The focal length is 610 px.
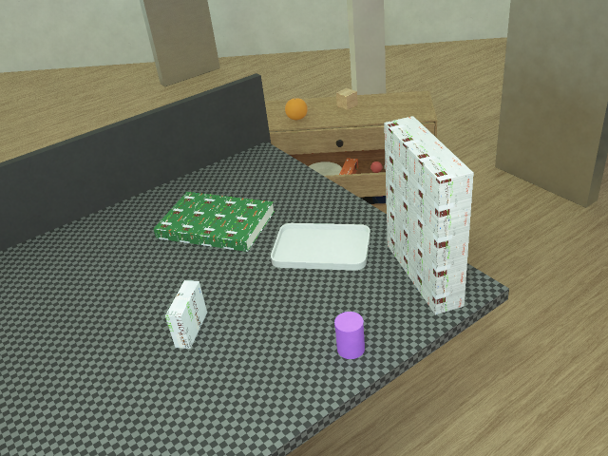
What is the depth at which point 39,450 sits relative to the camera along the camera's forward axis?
0.892m

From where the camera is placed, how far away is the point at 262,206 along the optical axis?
1307mm

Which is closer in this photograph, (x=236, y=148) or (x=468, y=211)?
(x=468, y=211)

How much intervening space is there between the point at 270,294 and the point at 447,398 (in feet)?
3.040

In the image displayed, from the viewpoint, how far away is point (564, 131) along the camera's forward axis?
7.942 feet

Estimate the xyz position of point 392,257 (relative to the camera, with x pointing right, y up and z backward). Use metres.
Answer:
(0.169, -0.057, -1.163)

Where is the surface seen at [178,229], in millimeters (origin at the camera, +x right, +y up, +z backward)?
(-259, -3, -1269)

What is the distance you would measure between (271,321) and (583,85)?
178.1cm

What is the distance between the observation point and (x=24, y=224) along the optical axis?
1.319 m

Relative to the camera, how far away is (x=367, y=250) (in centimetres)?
116.7

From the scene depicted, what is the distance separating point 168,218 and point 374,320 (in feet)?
1.711

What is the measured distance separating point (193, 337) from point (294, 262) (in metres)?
0.241

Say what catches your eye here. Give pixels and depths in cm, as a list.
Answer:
- cylinder (350,334): 93.7 cm
- box (186,314): 100.3 cm
- book (215,220): 128.1 cm

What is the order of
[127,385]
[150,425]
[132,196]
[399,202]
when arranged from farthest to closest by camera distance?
[132,196] → [399,202] → [127,385] → [150,425]

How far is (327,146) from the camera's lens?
2.236 metres

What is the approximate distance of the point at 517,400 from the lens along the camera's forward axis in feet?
5.810

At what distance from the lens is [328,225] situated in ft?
4.093

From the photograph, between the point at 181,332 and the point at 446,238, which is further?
the point at 181,332
